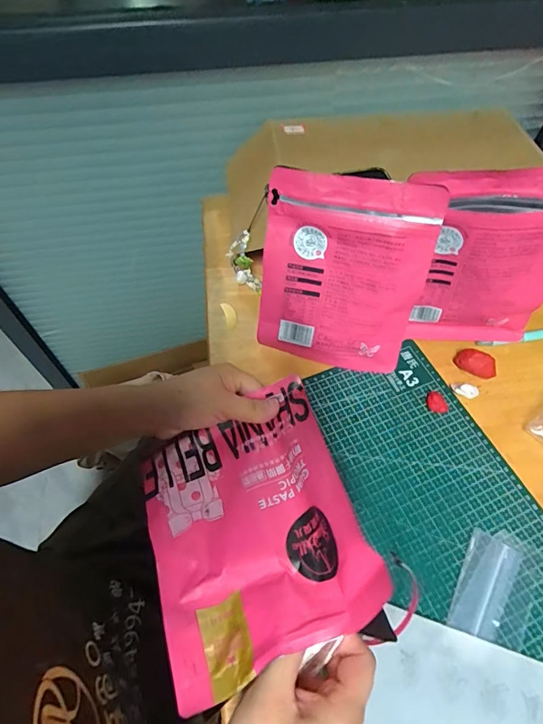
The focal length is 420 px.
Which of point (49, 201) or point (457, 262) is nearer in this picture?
point (457, 262)

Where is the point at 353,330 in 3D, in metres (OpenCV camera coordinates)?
(0.085, -0.032, 0.430)

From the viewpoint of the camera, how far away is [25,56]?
0.489 m

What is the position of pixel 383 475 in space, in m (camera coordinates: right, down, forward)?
(0.108, 0.109, 0.402)

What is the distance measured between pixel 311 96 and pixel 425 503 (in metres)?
0.547

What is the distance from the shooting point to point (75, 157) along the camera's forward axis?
603mm

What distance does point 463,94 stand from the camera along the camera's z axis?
621 mm

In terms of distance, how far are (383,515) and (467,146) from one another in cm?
49.9

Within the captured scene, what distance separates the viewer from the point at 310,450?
312mm

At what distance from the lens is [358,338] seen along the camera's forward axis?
1.427 feet

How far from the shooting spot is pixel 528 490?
0.395 meters

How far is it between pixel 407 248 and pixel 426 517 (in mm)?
245

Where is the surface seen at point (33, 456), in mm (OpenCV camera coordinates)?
(-203, 81, 356)

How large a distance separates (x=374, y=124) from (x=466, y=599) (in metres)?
0.538

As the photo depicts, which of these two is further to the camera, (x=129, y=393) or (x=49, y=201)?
(x=49, y=201)

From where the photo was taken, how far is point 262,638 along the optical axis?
0.253 m

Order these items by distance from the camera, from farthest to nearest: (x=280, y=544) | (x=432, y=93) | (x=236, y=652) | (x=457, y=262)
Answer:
(x=432, y=93) → (x=457, y=262) → (x=280, y=544) → (x=236, y=652)

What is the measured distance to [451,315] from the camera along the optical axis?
18.37 inches

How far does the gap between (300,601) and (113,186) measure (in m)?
0.632

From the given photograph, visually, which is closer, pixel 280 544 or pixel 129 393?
pixel 280 544

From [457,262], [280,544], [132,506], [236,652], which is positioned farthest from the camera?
[132,506]

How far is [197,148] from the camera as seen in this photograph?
0.625 m

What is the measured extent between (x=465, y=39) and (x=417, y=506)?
645 mm
